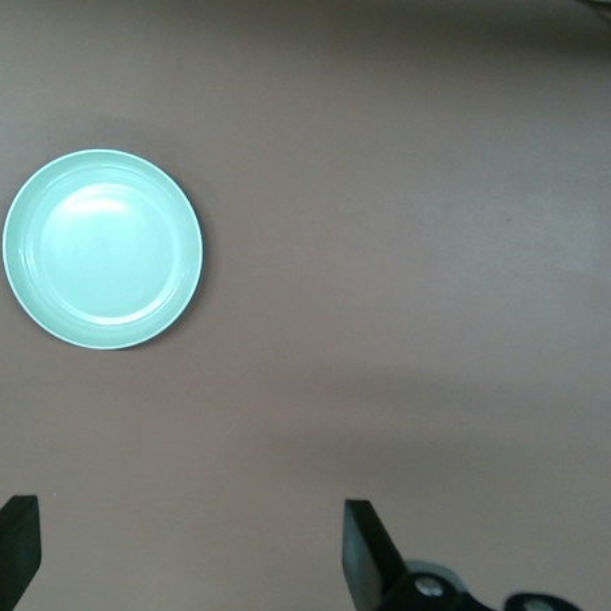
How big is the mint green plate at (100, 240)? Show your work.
True size ~ 19.8 cm
Edges: (3, 249), (202, 249)
Apparent size = 202 - 3 = 199 px
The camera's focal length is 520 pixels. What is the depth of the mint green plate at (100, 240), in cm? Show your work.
Depth = focal length * true size / apparent size = 520 * 19.8 / 199 = 51.7 cm
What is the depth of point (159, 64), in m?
0.516
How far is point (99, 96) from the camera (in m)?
0.519
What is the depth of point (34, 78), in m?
0.515
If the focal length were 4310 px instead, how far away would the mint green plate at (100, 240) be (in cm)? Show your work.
Depth = focal length * true size / apparent size = 4310 * 19.8 / 199 = 428.8 cm
